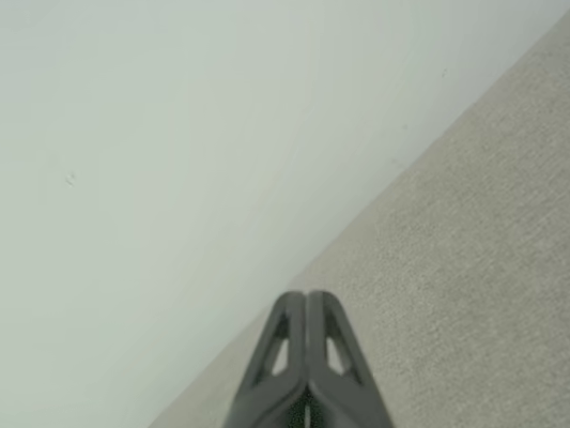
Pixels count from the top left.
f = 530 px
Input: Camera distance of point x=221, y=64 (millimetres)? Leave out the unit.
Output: 600
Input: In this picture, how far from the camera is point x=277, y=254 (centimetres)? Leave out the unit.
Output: 72.1
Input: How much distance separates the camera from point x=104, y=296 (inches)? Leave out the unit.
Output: 31.0
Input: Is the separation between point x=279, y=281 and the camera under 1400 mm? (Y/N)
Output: Y
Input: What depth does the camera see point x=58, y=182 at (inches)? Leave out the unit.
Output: 27.4
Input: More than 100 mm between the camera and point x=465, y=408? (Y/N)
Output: Y
